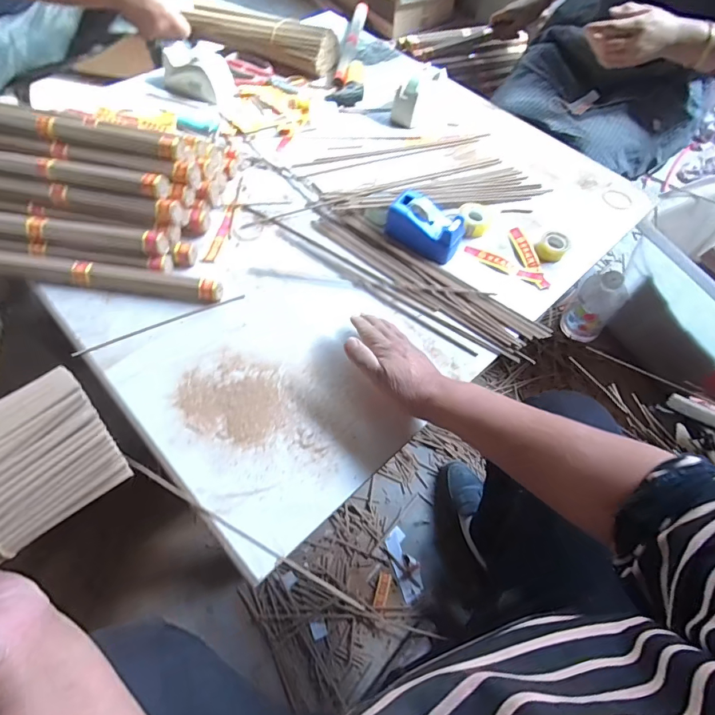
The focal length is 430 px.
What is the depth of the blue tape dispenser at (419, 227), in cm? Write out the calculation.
Edge pixels: (389, 206), (457, 247)
Actual size ≈ 10.8 cm
Size in the image = sqrt((457 - 389)^2 + (247 - 206)^2) = 79 px
Depth = focal length * actual size / size in the image = 430 * 10.8 / 79 = 58.8 cm
